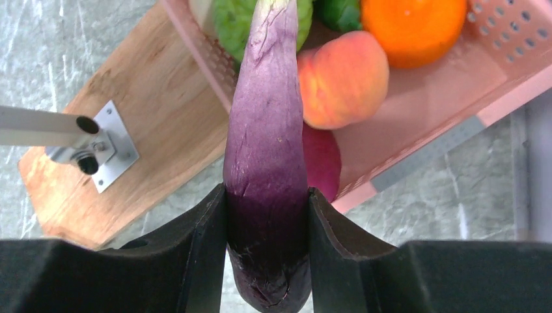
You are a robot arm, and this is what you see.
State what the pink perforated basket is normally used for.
It is normally used for holding or carrying items such as fruit and vegetables.
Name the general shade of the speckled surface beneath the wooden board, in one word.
Gray
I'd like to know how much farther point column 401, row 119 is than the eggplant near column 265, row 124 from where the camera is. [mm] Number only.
149
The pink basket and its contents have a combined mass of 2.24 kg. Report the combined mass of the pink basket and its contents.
The pink basket and its contents have a combined mass of 2.24 kg.
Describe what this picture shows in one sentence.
A black gripper holds a long purple eggplant above a pink basket of colorful produce, next to a wooden board with a metal fixture on it.
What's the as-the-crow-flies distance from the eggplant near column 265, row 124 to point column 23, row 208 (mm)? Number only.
636
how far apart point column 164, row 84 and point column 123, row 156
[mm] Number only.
121
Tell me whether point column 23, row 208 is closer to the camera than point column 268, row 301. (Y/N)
N.
